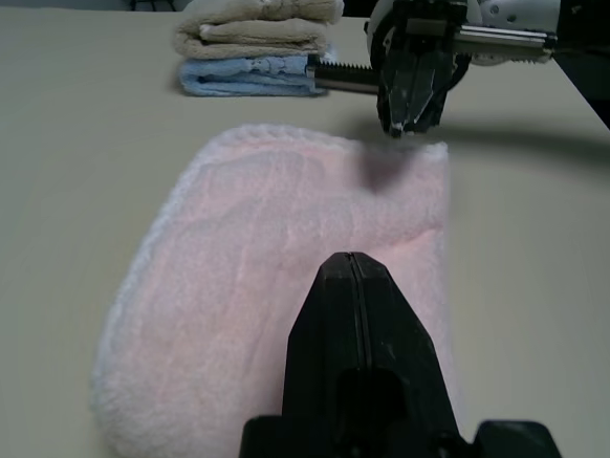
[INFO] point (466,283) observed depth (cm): 23
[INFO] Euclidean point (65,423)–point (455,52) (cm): 28
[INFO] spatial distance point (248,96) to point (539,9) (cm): 28
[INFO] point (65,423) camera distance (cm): 18
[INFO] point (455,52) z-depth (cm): 24
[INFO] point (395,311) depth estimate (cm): 9
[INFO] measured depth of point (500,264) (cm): 24
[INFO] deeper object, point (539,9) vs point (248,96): point (248,96)
